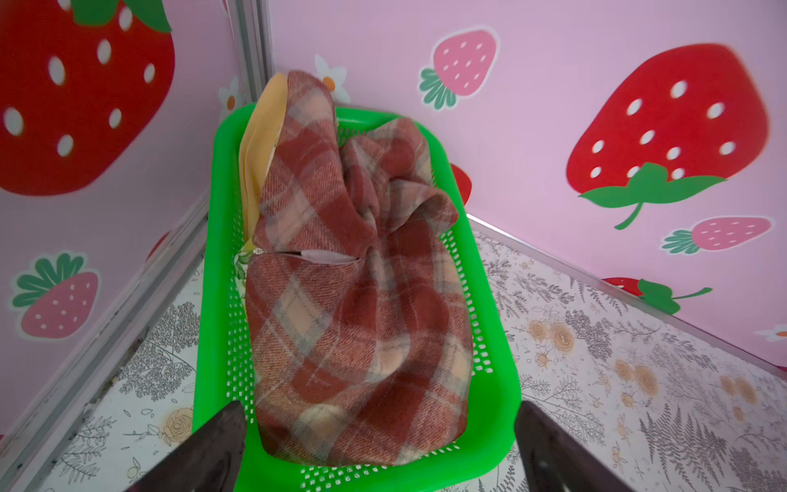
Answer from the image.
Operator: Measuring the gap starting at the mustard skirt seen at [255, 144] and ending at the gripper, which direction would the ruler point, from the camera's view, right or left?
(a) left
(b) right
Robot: b
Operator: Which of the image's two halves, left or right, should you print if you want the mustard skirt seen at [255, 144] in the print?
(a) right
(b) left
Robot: b
